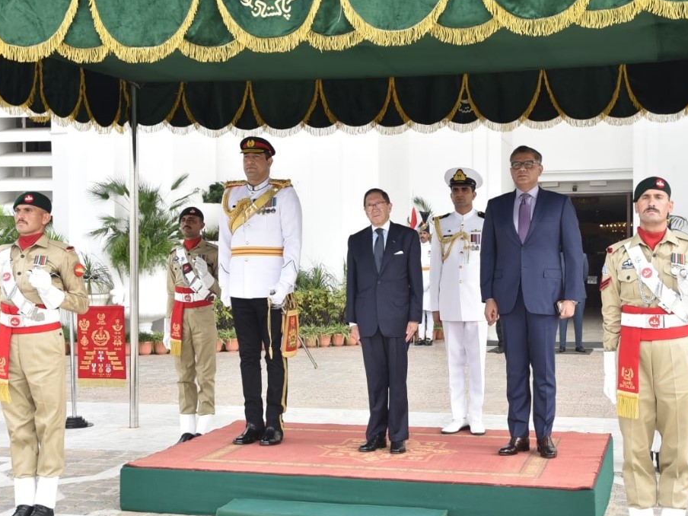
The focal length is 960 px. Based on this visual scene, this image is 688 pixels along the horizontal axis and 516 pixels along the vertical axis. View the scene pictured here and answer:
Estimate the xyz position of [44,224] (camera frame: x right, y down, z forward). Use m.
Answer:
(-1.65, -0.19, 5.39)

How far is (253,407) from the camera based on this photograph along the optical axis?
6.19 metres

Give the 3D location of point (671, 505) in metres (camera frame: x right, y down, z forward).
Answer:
(1.49, 1.12, 4.31)

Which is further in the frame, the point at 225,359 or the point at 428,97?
the point at 225,359

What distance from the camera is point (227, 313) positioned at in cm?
1614

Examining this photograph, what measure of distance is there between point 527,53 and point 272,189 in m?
1.92

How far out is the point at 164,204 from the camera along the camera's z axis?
1759cm

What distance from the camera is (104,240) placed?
17062 mm

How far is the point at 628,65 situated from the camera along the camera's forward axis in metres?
6.95

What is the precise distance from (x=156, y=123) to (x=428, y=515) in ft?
14.2

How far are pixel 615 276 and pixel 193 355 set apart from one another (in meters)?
3.79

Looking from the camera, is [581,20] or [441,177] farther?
[441,177]

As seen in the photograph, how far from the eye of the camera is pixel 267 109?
770 cm

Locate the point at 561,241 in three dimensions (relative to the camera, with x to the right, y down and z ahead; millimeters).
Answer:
(1264, -95, 5568)

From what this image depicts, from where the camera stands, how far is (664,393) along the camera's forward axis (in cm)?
430

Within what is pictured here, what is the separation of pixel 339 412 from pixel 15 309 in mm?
4413

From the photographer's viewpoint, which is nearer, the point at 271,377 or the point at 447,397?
the point at 271,377

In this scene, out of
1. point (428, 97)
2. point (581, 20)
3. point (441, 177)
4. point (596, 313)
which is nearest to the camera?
point (581, 20)

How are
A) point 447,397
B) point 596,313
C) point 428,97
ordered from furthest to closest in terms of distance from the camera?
point 596,313 > point 447,397 > point 428,97

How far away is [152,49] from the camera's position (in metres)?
5.04

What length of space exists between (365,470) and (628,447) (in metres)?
1.54

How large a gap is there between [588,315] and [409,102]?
18.1m

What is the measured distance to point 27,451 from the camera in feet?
17.1
